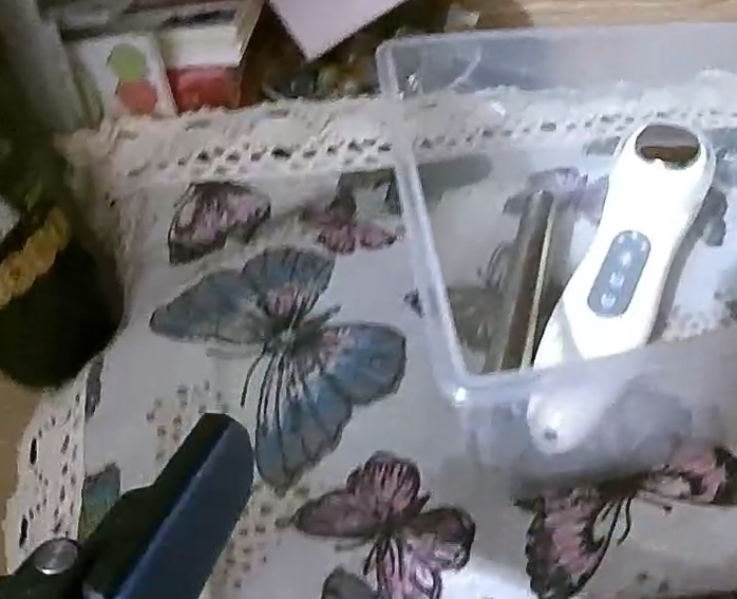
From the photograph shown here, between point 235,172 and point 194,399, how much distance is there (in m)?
0.097

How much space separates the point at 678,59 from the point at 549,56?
6.5 centimetres

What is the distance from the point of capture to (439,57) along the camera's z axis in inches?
9.61

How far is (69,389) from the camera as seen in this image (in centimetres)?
23.4

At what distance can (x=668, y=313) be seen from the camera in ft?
0.736

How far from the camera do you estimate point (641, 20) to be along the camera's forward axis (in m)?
0.344

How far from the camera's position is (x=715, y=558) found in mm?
164

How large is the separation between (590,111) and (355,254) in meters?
0.139

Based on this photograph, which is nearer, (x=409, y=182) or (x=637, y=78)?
(x=409, y=182)

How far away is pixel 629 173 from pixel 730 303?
2.57 inches

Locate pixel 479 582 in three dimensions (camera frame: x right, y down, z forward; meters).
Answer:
(0.029, 0.082, 0.172)

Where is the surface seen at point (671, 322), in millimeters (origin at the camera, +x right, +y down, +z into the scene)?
(111, 10, 221)

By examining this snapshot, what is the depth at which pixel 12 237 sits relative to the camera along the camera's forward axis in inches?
7.77

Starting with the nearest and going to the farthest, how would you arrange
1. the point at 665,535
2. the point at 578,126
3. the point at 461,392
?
the point at 461,392 → the point at 665,535 → the point at 578,126

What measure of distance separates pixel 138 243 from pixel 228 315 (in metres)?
0.068

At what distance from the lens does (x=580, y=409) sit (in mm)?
145

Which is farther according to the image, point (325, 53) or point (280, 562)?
point (325, 53)

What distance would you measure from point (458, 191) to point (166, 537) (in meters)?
0.223

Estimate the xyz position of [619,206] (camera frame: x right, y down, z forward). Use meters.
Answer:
(0.093, -0.035, 0.228)

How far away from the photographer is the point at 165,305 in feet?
0.803

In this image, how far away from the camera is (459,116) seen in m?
0.273

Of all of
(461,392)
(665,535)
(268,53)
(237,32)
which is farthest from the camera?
(268,53)

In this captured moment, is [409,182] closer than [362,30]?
Yes
